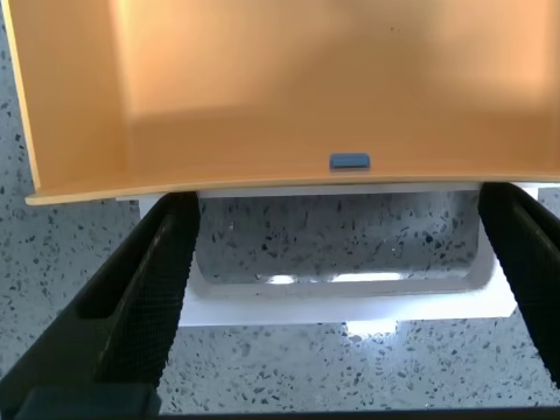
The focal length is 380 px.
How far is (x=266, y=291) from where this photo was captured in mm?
149

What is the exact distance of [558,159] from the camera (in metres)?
0.149

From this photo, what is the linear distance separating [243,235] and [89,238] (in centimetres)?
7.3

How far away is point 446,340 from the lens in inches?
7.03

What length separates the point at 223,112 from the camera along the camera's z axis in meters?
0.162

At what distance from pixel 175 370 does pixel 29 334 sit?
7.4 centimetres

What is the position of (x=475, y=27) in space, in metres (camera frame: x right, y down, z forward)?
(0.082, -0.076, 0.150)

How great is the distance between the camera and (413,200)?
6.61 inches

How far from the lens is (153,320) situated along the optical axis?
3.38 inches

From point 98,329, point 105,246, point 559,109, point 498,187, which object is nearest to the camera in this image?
point 98,329

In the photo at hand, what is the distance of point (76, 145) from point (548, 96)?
0.186 meters

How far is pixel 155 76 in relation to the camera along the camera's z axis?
0.162 m

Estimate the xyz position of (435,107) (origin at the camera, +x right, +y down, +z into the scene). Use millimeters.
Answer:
(66, -43, 154)

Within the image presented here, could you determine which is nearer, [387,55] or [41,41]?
[41,41]

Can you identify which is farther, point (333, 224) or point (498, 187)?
point (333, 224)

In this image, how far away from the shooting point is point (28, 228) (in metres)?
0.185

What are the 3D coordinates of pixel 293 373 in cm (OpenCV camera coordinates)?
(0.7, 8.2, 18.8)

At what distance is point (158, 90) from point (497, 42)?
0.473 feet

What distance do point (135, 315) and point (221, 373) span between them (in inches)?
5.04

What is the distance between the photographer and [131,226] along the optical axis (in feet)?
0.594

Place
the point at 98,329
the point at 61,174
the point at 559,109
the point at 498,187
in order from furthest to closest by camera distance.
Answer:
the point at 559,109 → the point at 61,174 → the point at 498,187 → the point at 98,329

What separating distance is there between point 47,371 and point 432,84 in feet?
0.515

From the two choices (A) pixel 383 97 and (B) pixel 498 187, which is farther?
(A) pixel 383 97
